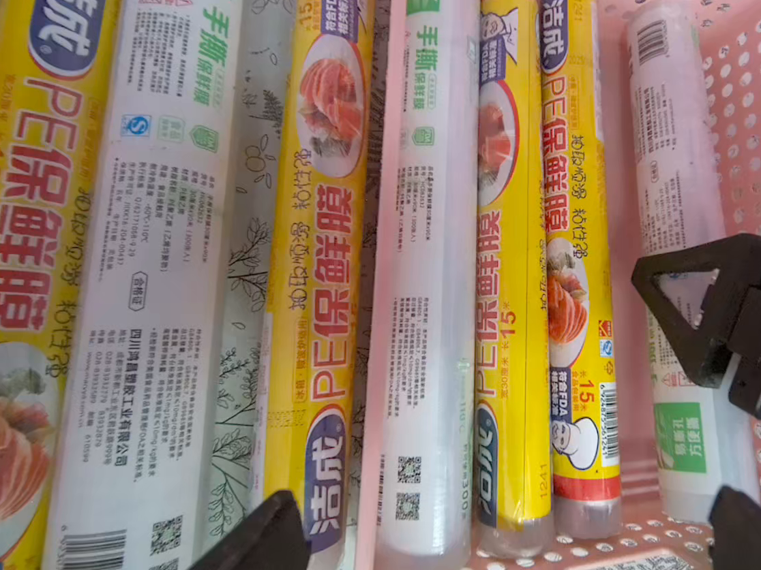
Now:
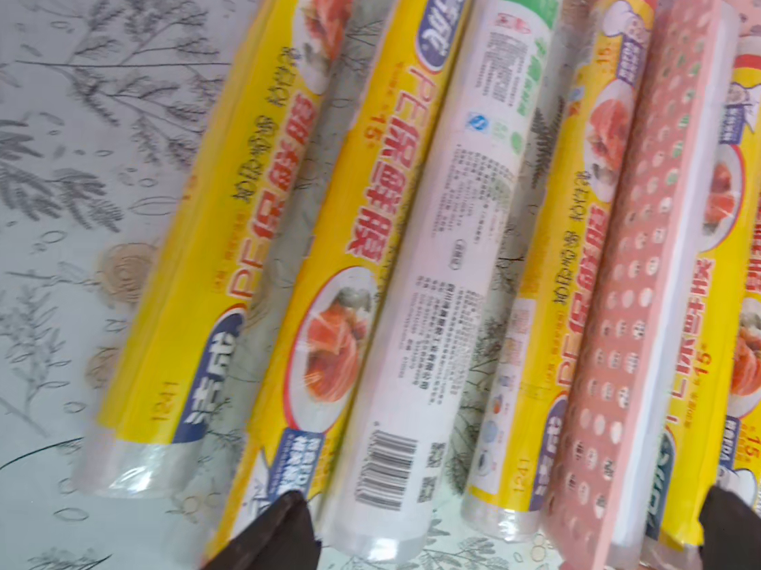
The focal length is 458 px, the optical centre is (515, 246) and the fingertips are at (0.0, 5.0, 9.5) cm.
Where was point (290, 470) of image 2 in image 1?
out of view
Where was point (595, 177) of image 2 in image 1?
[317, 153]
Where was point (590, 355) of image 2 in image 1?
[367, 353]
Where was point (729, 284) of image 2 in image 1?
[521, 231]
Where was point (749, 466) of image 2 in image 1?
[587, 413]
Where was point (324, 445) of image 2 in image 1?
out of view
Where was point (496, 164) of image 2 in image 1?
[174, 170]
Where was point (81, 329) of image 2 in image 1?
out of view
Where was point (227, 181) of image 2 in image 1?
out of view
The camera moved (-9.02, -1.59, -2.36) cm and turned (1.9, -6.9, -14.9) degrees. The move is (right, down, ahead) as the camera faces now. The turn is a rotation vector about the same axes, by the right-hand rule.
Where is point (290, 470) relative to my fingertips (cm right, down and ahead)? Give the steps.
In image 1: out of view, so can't triangulate
Estimated depth ~ 18.2 cm
Right of the camera ~ -8.9 cm
Down from the camera ~ 8.3 cm
From the fingertips = (right, down, depth) - fingertips = (-8.9, 8.3, 18.2) - (0.0, 5.0, 9.5) = (-8.9, 3.3, 8.7) cm
Between the fingers? no
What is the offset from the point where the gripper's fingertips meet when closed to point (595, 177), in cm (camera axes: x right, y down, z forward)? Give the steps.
In image 1: (317, 153)
Lens distortion: small
Without the rotation = (317, 153) rotated by (-1.9, 6.9, 14.9) degrees = (407, 133)
Disparity in x = 407 - 595 = -188 px
Pixels from centre = 407 - 515 = -108 px
Depth = (focal length * move right - pixels from centre * move ahead) / disparity = (458 * (-9.02) - (-108) * (-2.36)) / (-188) = (-4131.16 - 254.88) / (-188) = -4386.04 / (-188) = 23.3 cm
Right of the camera ~ 4.1 cm
Down from the camera ~ -3.3 cm
From the fingertips = (right, down, depth) - fingertips = (4.1, -3.3, 23.3) - (0.0, 5.0, 9.5) = (4.1, -8.3, 13.8) cm
Between the fingers? no
